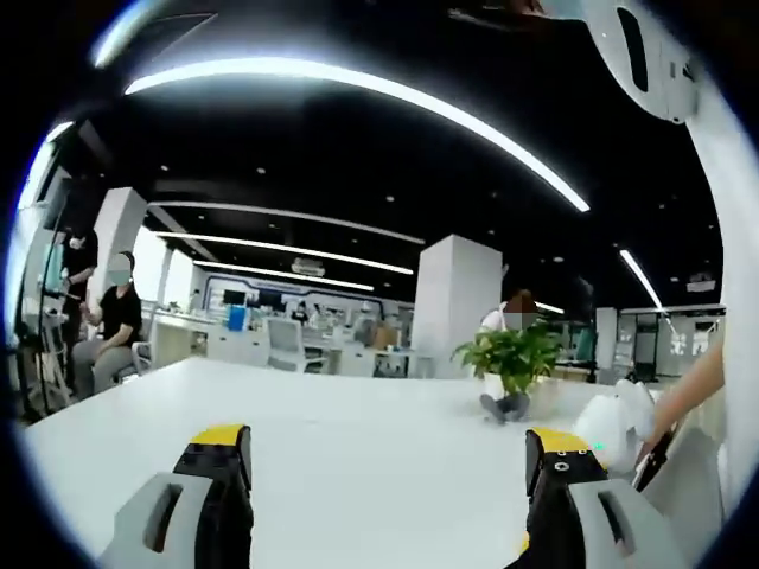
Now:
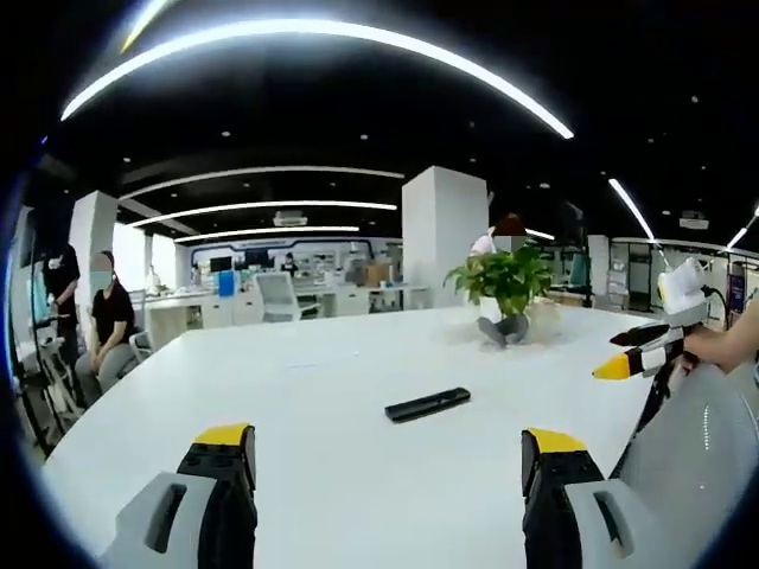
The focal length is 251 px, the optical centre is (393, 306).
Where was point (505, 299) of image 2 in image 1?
[509, 377]
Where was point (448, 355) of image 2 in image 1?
[449, 426]
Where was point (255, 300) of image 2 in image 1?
[262, 341]
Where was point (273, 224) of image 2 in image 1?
[291, 270]
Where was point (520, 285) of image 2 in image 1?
[524, 364]
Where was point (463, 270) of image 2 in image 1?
[471, 346]
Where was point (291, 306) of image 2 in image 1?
[297, 355]
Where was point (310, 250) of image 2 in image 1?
[322, 302]
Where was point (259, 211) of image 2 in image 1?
[279, 254]
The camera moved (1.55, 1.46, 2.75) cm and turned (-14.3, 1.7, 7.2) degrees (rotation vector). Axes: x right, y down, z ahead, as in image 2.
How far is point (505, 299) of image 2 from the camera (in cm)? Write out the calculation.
Match in image 1: (509, 377)
Lens distortion: too large to triangulate
Depth by eye ≈ 75.2 cm
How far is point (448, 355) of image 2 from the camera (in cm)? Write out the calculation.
Match in image 1: (449, 426)
Lens distortion: too large to triangulate
Depth by eye ≈ 64.4 cm
